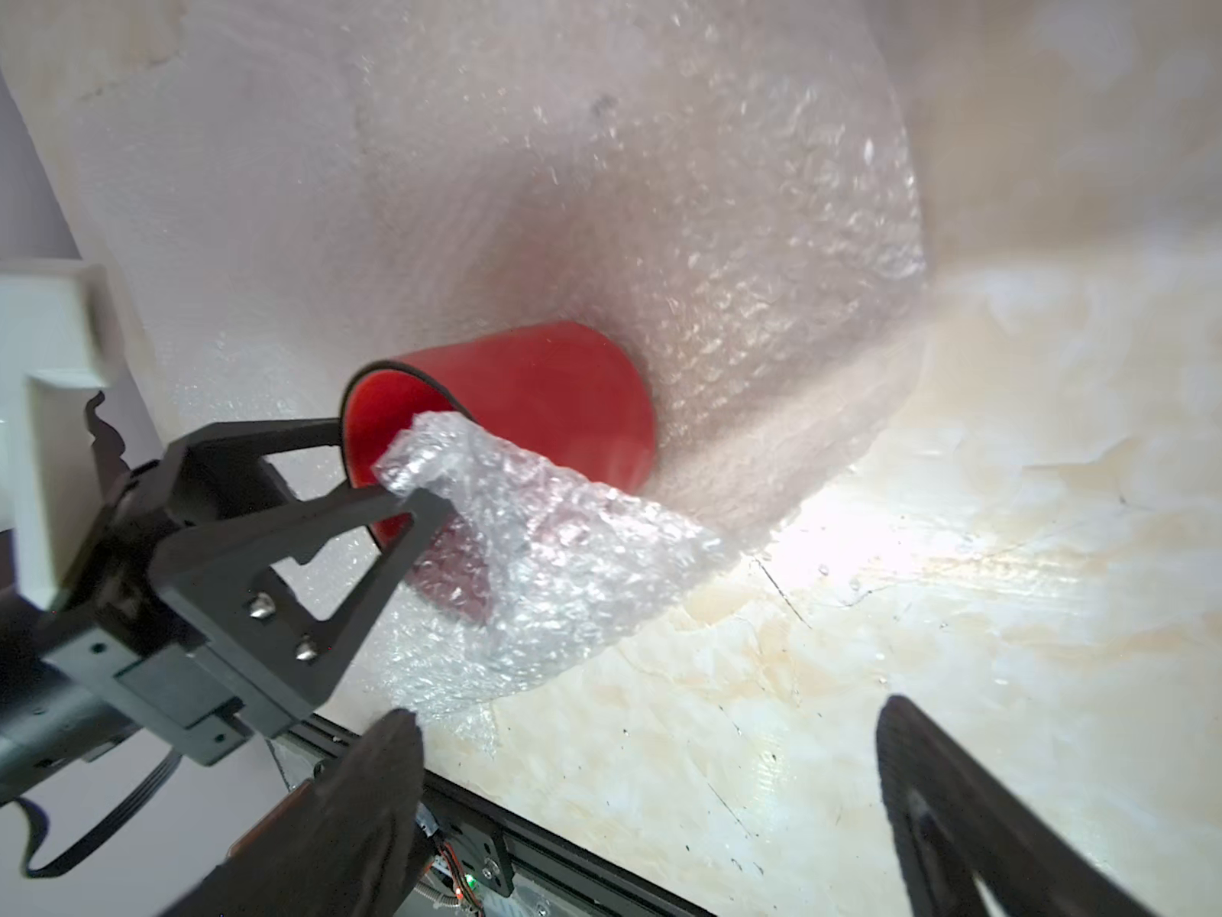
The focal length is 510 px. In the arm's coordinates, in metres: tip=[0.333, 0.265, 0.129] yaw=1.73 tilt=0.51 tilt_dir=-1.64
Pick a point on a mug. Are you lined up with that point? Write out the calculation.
Mug: pixel (554, 398)
Going straight down, the gripper lands at: (809, 485)
Error right in the image ~ -0.079 m
Error up in the image ~ 0.033 m
Image right, in the arm's axes = (cos(yaw), sin(yaw)) = (cos(1.73), sin(1.73)) = (-0.159, 0.987)
Image up, in the arm's axes = (-sin(yaw), cos(yaw)) = (-0.987, -0.159)
Move = error right * image right + error up * image up = -0.079 * (-0.159, 0.987) + 0.033 * (-0.987, -0.159) = (-0.020, -0.083) m
Goal = tip + move = (0.333, 0.265) + (-0.020, -0.083) = (0.313, 0.182) m
Distance to move = sqrt((-0.020)**2 + (-0.083)**2) = 0.085 m
Lined up (within 0.02 m)? 0.085 >= 0.02, so no
